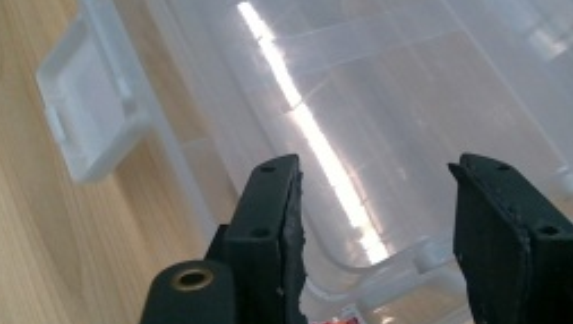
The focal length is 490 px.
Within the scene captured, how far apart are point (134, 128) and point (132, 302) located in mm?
97

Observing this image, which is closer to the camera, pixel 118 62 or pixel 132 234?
pixel 118 62

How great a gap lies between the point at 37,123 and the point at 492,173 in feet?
0.897

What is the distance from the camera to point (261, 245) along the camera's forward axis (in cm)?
7.5

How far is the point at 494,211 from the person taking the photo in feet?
0.266

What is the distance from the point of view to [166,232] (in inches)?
10.73

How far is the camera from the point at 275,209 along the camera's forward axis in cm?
8.4

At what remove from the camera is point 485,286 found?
0.279 ft

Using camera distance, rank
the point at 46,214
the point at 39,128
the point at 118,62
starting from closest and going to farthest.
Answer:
1. the point at 118,62
2. the point at 46,214
3. the point at 39,128

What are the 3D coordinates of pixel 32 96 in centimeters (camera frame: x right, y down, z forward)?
(-14.7, -3.9, 30.4)

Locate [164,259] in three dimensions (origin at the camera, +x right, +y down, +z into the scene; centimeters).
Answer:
(-6.3, 5.1, 26.5)

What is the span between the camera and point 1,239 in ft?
0.852

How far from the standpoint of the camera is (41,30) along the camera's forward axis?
32.9 centimetres

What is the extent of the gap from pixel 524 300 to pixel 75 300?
229 millimetres

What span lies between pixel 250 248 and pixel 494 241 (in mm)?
41

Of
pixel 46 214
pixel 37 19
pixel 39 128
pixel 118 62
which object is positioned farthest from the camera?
pixel 37 19

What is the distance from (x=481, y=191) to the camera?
87 mm

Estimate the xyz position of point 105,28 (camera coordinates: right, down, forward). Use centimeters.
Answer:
(-7.2, -5.4, 20.7)

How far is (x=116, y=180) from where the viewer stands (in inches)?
11.18

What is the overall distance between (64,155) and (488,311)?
0.198 meters

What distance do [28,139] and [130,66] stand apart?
0.404ft

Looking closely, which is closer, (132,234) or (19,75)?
(132,234)
